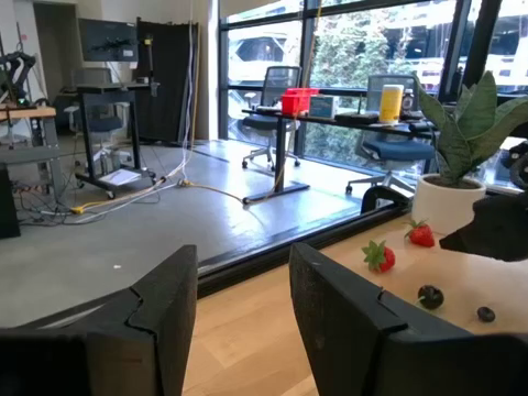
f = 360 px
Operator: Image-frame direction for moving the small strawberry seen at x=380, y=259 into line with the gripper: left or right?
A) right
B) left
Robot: B) left
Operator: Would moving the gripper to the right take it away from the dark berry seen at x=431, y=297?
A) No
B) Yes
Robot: A) No
